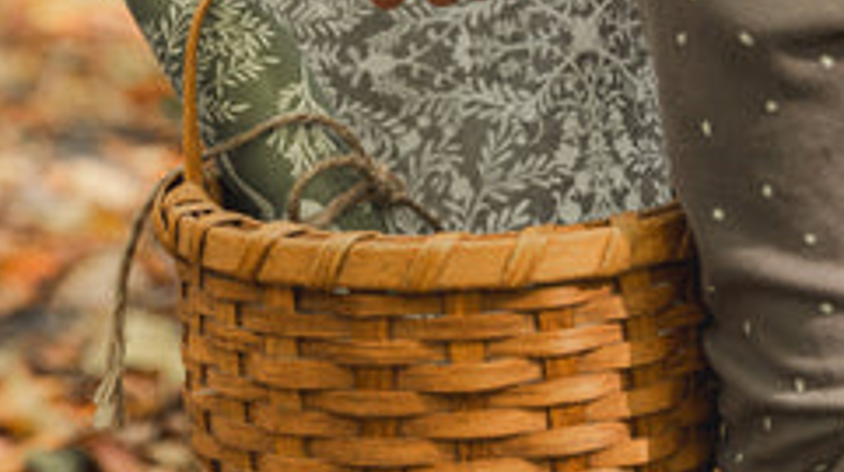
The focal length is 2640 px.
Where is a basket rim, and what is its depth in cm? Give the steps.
Pixel: (411, 256)
Edge pixels: (159, 236), (691, 249)
Span in the image = √((691 - 159)² + (249 - 236)²) = 532 px
Actual span ≈ 18.4 cm
Depth = focal length × actual span / span in the image = 2640 × 18.4 / 532 = 91.3 cm
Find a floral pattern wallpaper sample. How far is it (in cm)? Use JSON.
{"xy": [422, 61], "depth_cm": 110.8}
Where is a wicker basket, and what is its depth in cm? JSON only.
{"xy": [443, 386], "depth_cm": 91.8}
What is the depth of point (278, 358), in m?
0.936
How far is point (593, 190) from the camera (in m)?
1.095
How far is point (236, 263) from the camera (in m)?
0.927
